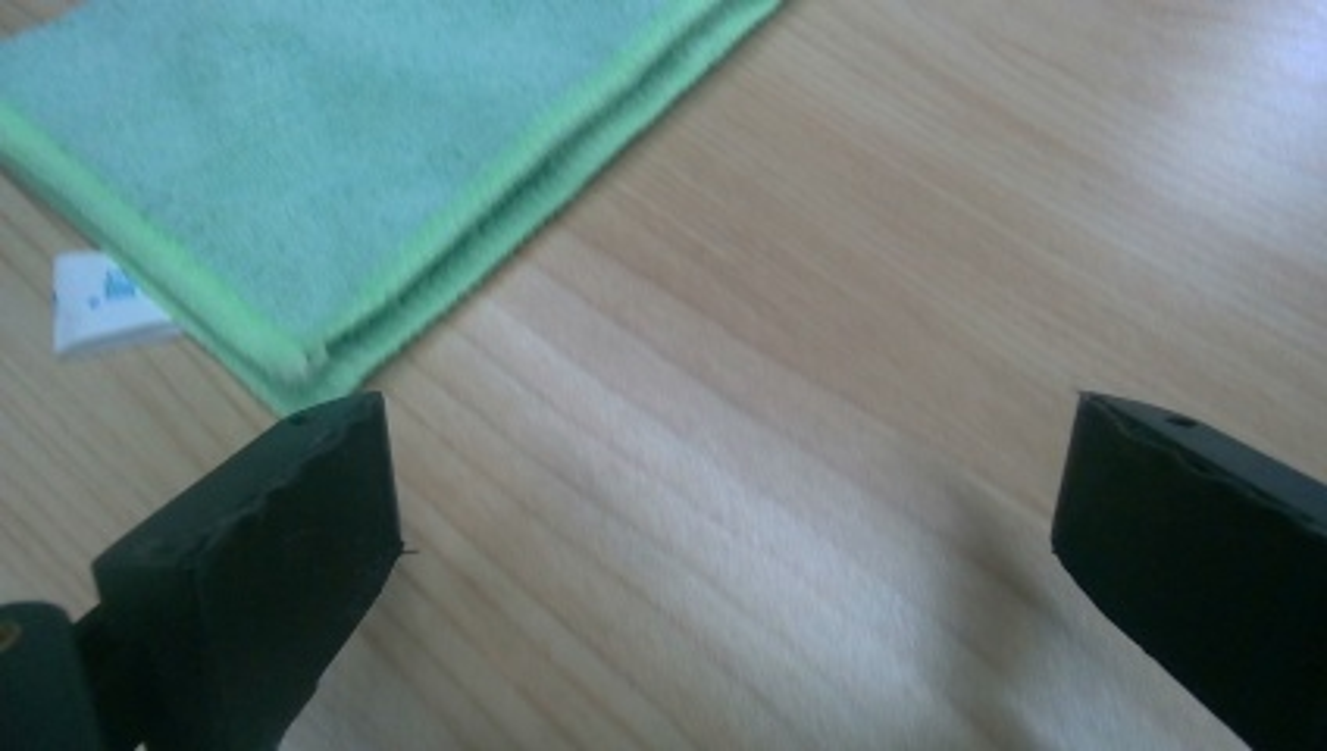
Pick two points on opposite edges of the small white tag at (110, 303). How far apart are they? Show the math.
Physical size ≈ 1.9 cm
Opposite edges: (54, 303), (151, 303)
Size in the image = 151 − 54 = 97 px
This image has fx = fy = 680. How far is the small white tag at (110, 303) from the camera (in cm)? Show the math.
Distance = focal length × physical size / size in the image = 680 × 1.9 / 97 = 13.3 cm
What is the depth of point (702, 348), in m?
0.122
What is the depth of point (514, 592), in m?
0.104
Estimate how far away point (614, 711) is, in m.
0.097
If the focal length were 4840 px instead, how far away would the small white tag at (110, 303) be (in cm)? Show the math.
Distance = focal length × physical size / size in the image = 4840 × 1.9 / 97 = 94.8 cm
